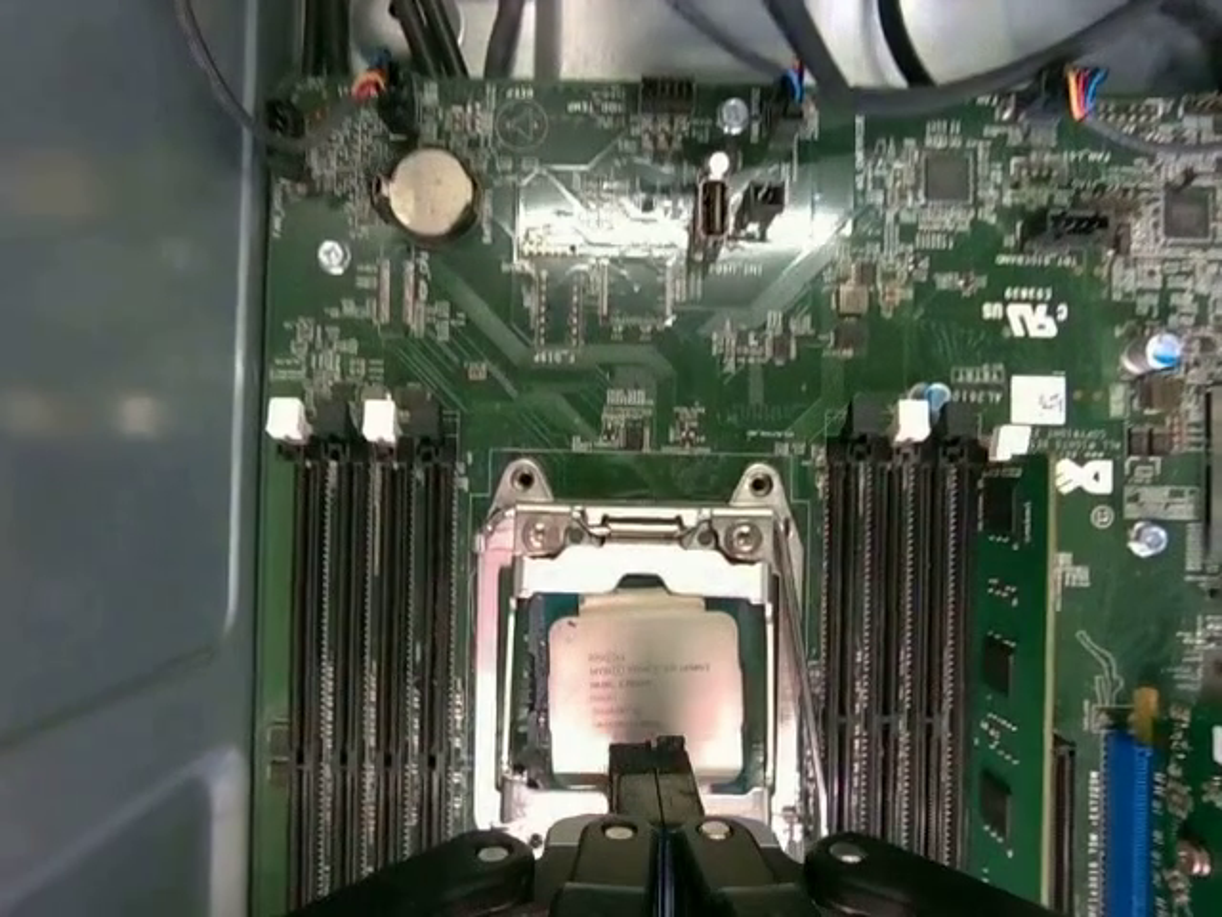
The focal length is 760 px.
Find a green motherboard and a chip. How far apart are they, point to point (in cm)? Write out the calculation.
Green motherboard: at (913, 342), depth ≈ 18.0 cm
Chip: at (948, 170), depth ≈ 18.1 cm
Gap in the image plane ≈ 4.3 cm
Depth gap = 18.1 - 18.0 = 0.1 cm
Total distance = sqrt(gap in the image plane^2 + depth gap^2) = sqrt(4.3^2 + 0.1^2) = 4.3 cm
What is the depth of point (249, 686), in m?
0.176
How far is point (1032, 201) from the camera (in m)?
0.181
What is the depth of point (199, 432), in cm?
15.7
